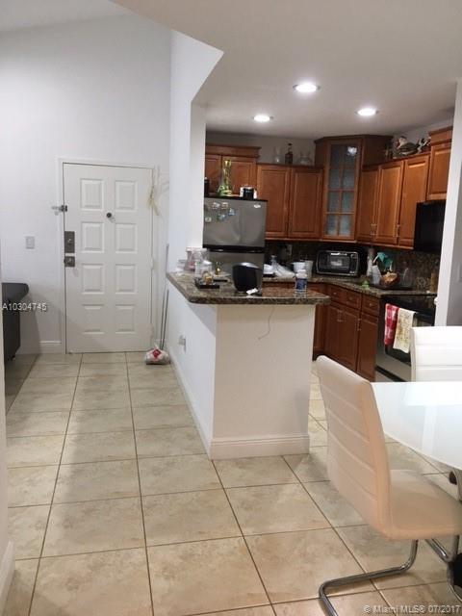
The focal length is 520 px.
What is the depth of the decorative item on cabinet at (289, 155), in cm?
540.9
